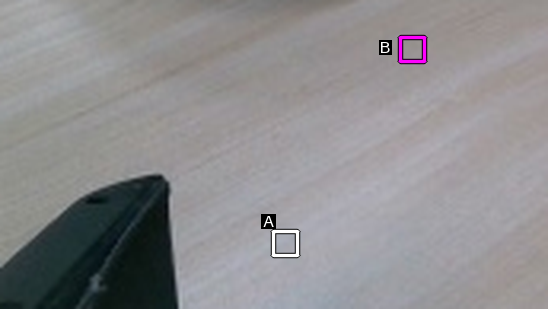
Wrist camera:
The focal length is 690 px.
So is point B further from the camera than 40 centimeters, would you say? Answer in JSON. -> {"result": false}
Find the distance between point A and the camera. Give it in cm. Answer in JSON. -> {"result_cm": 15.9}
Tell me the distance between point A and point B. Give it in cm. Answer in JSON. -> {"result_cm": 7.0}
